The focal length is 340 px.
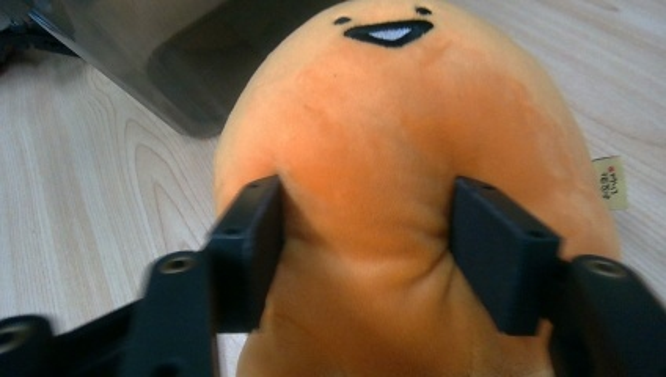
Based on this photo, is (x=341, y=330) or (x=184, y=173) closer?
(x=341, y=330)

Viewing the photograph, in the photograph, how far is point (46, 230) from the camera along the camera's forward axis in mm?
217

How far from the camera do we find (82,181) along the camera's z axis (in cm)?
22.9

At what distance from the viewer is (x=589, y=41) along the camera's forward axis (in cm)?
19.4

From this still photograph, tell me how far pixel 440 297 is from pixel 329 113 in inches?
2.17

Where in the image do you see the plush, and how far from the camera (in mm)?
(393, 118), 89 mm

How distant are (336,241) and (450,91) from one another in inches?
1.97

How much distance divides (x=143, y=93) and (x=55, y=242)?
0.116 m

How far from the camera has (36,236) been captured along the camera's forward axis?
0.216m

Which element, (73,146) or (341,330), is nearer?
(341,330)

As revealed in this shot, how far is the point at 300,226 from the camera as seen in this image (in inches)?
3.59

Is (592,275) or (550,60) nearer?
(592,275)

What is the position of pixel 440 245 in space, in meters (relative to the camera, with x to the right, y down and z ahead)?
(0.029, 0.016, 0.092)

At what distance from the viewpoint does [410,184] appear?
0.293ft

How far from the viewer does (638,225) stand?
0.147 metres

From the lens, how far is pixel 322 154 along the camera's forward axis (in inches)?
3.48

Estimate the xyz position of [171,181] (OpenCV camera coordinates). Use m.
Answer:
(-0.100, -0.004, 0.212)
